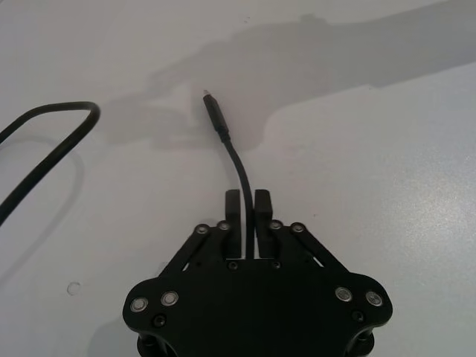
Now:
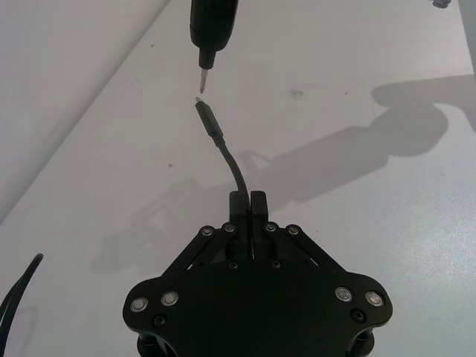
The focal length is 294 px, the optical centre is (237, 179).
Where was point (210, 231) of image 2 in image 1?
on the gripper
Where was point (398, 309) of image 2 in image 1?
[444, 199]
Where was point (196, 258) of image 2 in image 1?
on the gripper
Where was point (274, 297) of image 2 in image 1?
on the gripper
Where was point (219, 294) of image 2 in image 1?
on the gripper
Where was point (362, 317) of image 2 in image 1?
on the gripper
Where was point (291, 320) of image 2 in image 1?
on the gripper
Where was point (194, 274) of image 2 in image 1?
on the gripper
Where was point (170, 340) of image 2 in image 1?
on the gripper
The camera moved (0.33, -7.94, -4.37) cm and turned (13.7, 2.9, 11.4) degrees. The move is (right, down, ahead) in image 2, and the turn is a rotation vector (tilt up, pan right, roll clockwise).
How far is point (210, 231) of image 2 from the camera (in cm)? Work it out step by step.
Match in image 1: it moves with the camera, so can't triangulate
Depth ≈ 15.1 cm
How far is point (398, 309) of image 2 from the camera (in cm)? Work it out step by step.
Match in image 1: (444, 199)
Lens distortion: small
With the camera's turn undone = (444, 199) rotated by (-13.7, -2.9, -11.4) degrees = (435, 229)
Parallax in y = 229 - 309 = -80 px
Pixels from centre = 229 - 179 = 50 px
Depth = (focal length · move down - pixels from centre · move ahead) / parallax = (294 · (-7.94) - 50 · (-4.37)) / (-80) = (-2334.36 - (-218.5)) / (-80) = -2115.86 / (-80) = 26.4 cm
